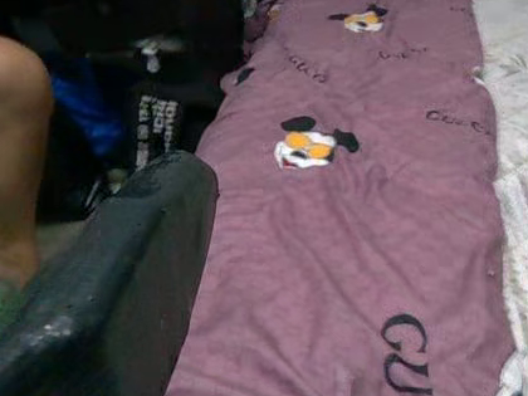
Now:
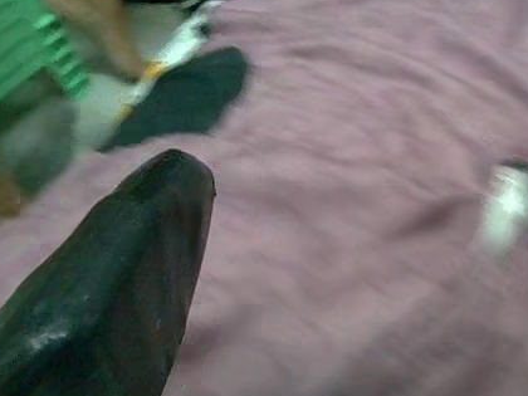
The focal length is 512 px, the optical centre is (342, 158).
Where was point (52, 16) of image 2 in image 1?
out of view
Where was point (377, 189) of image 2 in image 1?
out of view
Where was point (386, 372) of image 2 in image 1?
out of view
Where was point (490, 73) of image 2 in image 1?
[290, 392]
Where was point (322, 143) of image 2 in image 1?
out of view
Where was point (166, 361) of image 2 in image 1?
on the gripper
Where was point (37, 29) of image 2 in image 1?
out of view
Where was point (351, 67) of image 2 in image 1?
out of view
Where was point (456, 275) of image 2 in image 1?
out of view
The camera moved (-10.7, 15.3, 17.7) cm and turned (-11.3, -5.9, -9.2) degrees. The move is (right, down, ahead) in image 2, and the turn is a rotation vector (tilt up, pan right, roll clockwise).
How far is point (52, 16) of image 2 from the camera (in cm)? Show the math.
In image 1: out of view, so can't triangulate
Depth ≈ 86.9 cm
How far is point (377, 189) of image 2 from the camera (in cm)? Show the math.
In image 1: out of view, so can't triangulate
Depth ≈ 23.2 cm
